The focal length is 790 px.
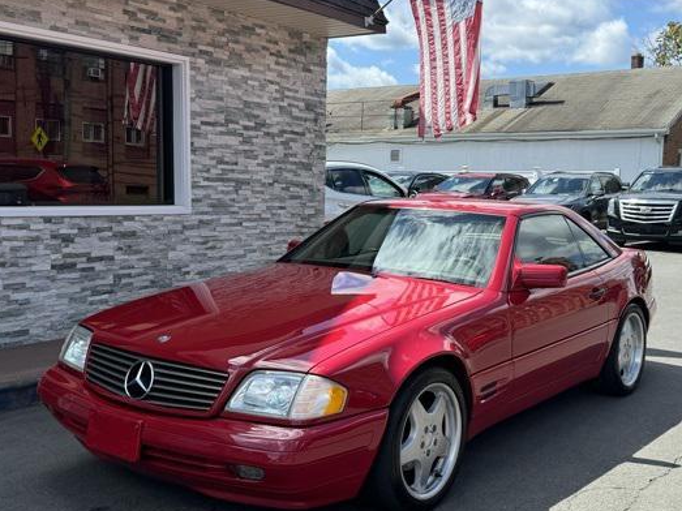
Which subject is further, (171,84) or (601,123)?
(601,123)

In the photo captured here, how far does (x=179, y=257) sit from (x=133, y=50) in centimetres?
201

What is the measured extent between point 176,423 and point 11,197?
415 centimetres

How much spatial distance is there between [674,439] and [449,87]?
5.70 meters

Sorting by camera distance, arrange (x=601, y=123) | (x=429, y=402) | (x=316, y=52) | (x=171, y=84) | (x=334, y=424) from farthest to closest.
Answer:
1. (x=601, y=123)
2. (x=316, y=52)
3. (x=171, y=84)
4. (x=429, y=402)
5. (x=334, y=424)

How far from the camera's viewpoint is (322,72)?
949 centimetres

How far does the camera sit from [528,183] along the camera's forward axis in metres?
21.7

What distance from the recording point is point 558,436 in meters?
4.82

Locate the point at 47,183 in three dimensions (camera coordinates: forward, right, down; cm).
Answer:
(697, -256, -63)

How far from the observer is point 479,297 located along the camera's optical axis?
13.6ft

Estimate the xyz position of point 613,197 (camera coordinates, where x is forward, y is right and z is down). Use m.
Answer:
(17.41, 6.10, -1.30)

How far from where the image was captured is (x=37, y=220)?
6.70m

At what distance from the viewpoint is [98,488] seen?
12.9ft

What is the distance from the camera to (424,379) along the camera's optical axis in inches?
141

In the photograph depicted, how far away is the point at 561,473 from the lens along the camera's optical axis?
420 cm

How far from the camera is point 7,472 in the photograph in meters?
4.20

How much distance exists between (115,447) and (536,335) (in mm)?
2362

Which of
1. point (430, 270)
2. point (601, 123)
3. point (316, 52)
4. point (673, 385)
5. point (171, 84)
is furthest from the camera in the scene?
point (601, 123)

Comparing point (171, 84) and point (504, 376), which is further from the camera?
point (171, 84)

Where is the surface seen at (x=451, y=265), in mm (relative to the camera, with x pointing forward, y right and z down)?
(4506, 639, 56)

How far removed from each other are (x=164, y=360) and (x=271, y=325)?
1.68 ft

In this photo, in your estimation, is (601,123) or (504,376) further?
(601,123)

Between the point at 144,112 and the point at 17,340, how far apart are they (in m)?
2.56
